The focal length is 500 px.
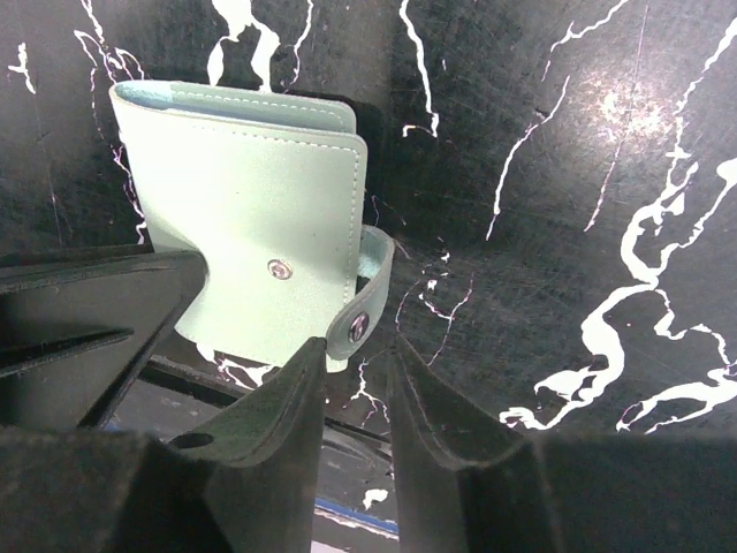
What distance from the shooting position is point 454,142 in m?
0.146

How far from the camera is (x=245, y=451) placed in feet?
0.216

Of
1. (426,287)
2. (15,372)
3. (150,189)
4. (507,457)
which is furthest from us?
(426,287)

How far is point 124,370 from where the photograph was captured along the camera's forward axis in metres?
0.159

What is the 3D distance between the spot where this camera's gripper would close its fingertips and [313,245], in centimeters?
3.5

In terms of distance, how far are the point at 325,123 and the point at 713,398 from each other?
0.173m

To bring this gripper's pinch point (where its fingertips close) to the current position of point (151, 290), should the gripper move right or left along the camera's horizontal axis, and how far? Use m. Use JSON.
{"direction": "left", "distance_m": 0.067}

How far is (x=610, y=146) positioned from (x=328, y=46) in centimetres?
8.2

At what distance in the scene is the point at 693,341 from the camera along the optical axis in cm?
17.2

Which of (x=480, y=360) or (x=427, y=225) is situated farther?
(x=480, y=360)

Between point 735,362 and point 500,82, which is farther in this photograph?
point 735,362

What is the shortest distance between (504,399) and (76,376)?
0.160 meters

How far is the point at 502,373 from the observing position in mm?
203

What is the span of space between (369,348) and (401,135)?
0.095 m

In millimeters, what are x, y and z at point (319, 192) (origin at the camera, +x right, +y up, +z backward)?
(-15, 25, -148)

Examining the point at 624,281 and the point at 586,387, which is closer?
the point at 624,281

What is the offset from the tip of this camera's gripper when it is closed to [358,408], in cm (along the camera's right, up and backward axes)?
(-0.1, -4.3, -9.0)

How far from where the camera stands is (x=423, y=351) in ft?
0.671

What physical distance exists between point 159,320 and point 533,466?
0.515 feet

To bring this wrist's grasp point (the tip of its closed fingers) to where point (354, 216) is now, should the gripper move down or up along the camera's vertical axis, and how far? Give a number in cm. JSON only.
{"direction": "up", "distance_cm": 3.9}

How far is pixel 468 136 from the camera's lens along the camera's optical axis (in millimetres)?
144

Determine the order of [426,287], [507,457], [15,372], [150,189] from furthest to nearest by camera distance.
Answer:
1. [426,287]
2. [150,189]
3. [15,372]
4. [507,457]

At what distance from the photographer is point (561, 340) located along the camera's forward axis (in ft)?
0.606

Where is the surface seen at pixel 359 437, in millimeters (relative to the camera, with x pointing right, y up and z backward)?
(-5, -84, -259)

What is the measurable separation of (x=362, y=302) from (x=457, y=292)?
0.155 ft

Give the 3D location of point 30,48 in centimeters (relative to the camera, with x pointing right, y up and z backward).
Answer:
(-10.7, 7.2, -15.5)

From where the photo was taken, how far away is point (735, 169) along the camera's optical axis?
0.133 m
